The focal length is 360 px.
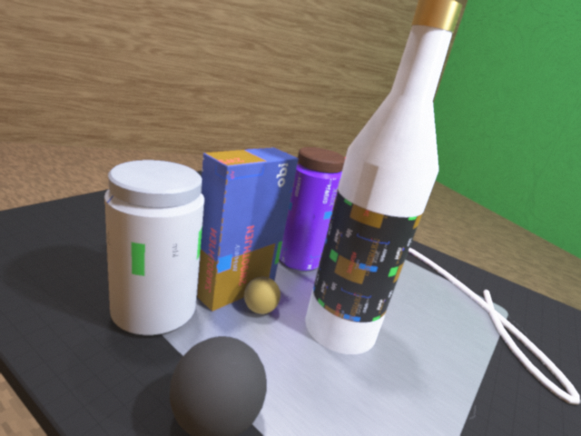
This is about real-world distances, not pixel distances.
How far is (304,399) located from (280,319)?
0.308 feet

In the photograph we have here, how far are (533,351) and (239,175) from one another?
1.222 ft

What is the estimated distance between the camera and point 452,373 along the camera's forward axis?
347 mm

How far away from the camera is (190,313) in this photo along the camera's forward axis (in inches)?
13.40

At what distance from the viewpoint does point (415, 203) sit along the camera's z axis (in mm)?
282

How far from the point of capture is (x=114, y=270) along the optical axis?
29.5 cm

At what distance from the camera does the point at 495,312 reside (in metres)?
0.44

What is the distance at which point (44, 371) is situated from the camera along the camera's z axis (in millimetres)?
274

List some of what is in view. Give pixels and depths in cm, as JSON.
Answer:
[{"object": "jar", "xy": [152, 244], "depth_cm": 27.8}, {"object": "bottle", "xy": [382, 193], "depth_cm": 27.6}, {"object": "box", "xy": [241, 220], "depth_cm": 33.8}]

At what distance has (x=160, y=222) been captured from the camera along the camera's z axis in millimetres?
271

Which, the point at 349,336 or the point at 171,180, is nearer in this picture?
the point at 171,180

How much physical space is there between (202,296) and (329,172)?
0.632 ft

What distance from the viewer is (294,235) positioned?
0.44 metres

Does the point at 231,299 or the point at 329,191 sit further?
the point at 329,191

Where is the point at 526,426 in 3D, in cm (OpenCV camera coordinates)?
(20.4, 18.0, 30.8)

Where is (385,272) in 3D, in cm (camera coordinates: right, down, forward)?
(8.2, 4.6, 30.7)

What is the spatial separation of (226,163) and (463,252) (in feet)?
7.43

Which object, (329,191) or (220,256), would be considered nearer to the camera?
(220,256)
